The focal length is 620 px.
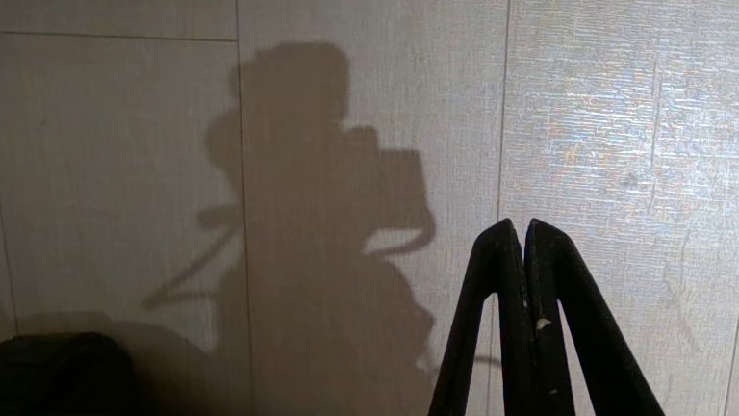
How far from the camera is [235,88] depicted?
1.623 ft

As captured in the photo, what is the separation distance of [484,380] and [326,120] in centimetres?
24.0

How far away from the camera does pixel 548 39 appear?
0.44 m

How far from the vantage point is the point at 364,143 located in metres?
0.48

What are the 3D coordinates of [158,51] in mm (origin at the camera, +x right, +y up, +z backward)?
(-154, 115, -502)

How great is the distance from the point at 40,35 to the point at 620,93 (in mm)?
433

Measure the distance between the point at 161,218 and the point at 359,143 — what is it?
0.557 feet

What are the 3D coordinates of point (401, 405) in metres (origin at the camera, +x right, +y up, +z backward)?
(0.027, -0.164, -0.505)

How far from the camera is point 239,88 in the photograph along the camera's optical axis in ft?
1.62

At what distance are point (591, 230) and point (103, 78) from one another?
1.271 ft

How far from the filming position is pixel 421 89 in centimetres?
46.7

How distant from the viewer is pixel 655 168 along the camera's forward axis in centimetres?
44.0

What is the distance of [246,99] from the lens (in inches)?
19.45

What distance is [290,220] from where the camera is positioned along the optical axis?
500 millimetres

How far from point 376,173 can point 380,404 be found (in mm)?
191

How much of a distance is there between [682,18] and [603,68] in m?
0.07

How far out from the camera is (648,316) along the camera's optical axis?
17.90 inches

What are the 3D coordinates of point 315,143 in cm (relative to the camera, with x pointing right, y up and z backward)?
(-3.9, 4.8, -48.8)
